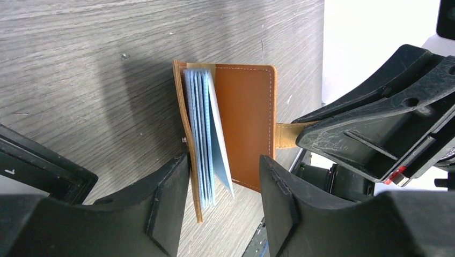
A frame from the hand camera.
Is the card holder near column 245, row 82 right of the gripper or left of it? Tell me briefly. From what I can see, right.
Forward gap along the tool axis between gripper tips and the card holder? In meters, please. Round it. Tell me briefly. About 0.05 m.
